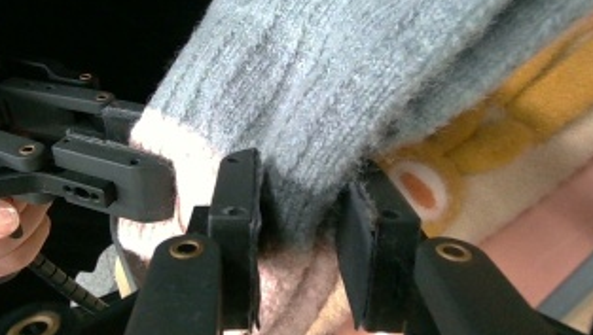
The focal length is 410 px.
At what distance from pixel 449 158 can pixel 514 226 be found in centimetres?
4.6

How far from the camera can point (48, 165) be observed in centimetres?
12.6

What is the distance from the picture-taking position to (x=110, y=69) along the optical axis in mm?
315

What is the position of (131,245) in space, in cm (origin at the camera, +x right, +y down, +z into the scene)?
(-6.3, 3.0, 15.3)

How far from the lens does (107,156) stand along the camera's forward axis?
12.4 centimetres

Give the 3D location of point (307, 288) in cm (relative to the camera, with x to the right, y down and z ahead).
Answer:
(0.3, 3.0, 10.4)

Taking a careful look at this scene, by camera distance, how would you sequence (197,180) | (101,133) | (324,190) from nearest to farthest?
(324,190) < (197,180) < (101,133)

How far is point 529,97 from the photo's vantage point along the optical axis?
6.90 inches

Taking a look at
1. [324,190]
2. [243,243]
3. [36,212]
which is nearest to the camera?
[243,243]

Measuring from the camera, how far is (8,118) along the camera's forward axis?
0.527 ft

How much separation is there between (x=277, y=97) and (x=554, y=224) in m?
0.137

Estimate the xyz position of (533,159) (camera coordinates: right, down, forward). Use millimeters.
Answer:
(92, -3, 170)

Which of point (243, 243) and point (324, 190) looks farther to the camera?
point (324, 190)

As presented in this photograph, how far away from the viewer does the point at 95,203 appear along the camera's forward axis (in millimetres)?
127

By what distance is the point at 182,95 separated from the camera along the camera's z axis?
0.134 meters

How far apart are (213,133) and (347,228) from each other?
0.058 meters

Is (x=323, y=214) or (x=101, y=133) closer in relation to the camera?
(x=323, y=214)

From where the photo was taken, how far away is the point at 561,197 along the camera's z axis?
18.0cm

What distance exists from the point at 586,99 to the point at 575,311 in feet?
0.264

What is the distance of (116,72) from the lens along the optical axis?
319 millimetres

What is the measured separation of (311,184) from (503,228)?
11.9 centimetres

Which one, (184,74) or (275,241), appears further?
(184,74)

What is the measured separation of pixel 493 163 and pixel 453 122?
2.2 centimetres
